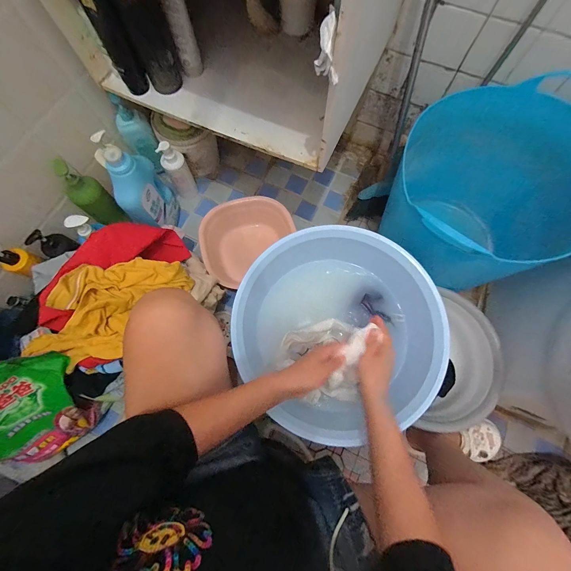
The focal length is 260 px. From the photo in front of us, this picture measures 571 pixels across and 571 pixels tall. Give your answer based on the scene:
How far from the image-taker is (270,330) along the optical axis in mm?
579

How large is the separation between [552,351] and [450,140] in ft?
1.85

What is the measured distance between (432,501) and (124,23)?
95.5 centimetres

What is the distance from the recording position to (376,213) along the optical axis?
898mm

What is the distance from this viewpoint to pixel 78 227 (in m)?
0.69

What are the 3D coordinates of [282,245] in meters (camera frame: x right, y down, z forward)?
(-0.005, -0.080, 0.524)

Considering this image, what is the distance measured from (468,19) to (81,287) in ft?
3.30

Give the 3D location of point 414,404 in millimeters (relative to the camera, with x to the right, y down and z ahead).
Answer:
(225, 207, 460)

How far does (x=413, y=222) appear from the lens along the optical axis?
2.148 ft

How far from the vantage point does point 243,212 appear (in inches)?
32.89

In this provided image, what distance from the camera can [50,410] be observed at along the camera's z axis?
0.59 meters

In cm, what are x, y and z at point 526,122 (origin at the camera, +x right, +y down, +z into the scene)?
(56.9, -38.4, 62.0)

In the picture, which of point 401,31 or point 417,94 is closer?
point 401,31

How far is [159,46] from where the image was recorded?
0.53 m

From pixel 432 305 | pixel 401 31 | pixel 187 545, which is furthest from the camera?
pixel 401 31

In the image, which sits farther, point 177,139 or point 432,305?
point 177,139

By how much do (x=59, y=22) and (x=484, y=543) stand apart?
107.9 cm

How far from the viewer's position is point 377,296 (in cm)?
60.4

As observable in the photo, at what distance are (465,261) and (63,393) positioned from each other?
958mm

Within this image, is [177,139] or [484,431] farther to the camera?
[177,139]

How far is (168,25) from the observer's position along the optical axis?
52.3 centimetres

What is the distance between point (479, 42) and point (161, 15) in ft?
2.26

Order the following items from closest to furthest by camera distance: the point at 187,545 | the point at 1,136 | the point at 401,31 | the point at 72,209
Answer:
the point at 187,545 < the point at 1,136 < the point at 401,31 < the point at 72,209
